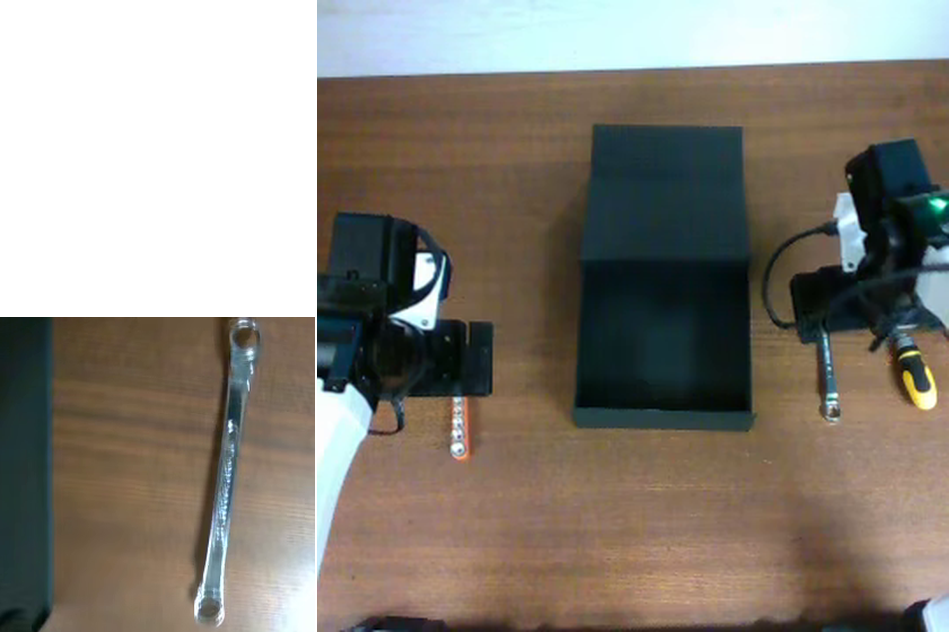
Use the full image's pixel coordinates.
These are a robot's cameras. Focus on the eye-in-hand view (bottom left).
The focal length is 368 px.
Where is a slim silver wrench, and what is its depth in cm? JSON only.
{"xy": [226, 464], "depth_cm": 19.7}
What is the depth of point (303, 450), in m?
0.193
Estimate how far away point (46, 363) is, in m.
0.183
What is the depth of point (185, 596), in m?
0.224
